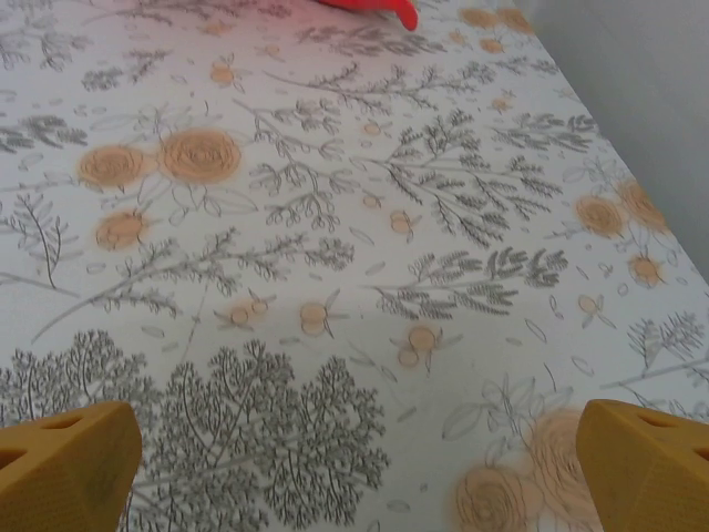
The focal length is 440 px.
The spot at (163,251) lies at roughly 189 millimetres from the camera.
Seen from the camera, the floral cloth at (334,222) lies at a depth of 213 millimetres.
In this image, the depth of the spot at (585,180) is roughly 263 millimetres.
The z-distance from the camera to the spot at (485,28) is 339 millimetres.
In camera coordinates, the spot at (448,384) has a depth of 179 millimetres.
The spot at (99,24) is at a depth of 261 millimetres.
A straight line from the floral cloth at (334,222) to the spot at (448,384) would be 91 millimetres long.
